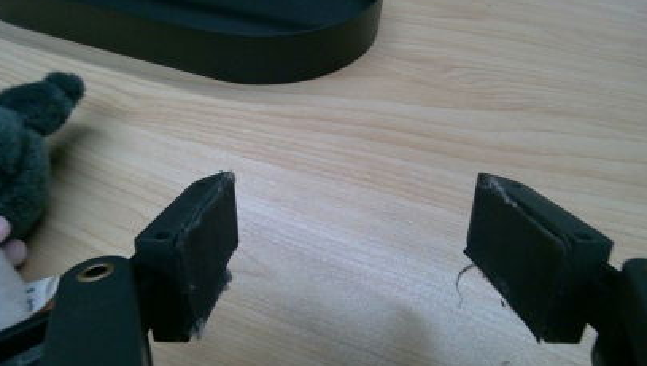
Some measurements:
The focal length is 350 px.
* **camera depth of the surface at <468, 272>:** 0.131 m
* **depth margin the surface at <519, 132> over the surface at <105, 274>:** 0.116 m
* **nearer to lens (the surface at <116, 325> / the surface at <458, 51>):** The surface at <116, 325>
